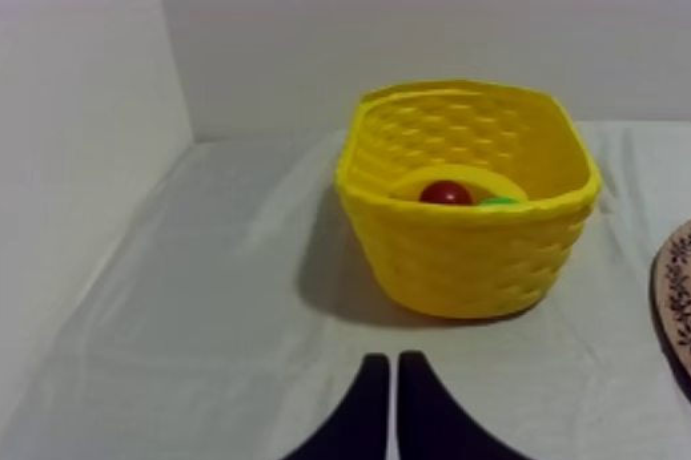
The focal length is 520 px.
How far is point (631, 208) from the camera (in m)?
0.488
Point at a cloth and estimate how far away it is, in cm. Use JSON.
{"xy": [227, 323], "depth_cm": 41.9}
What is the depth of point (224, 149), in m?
0.695
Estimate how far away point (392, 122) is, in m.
0.500
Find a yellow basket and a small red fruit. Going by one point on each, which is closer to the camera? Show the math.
Yellow basket: at (466, 261), depth ~ 34.5 cm
Small red fruit: at (444, 188), depth ~ 46.4 cm
Compare the depths: 34.5 < 46.4
Answer: yellow basket
